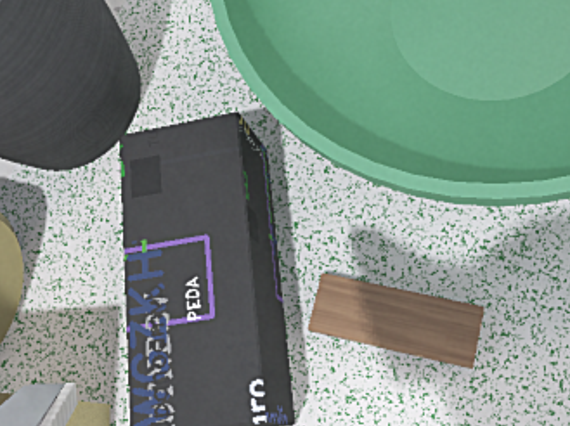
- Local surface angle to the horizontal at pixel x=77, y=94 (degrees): 85
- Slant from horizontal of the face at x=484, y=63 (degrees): 0
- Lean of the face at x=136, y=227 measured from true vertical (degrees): 90
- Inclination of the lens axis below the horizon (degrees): 68
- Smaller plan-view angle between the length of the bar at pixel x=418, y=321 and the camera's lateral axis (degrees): 15
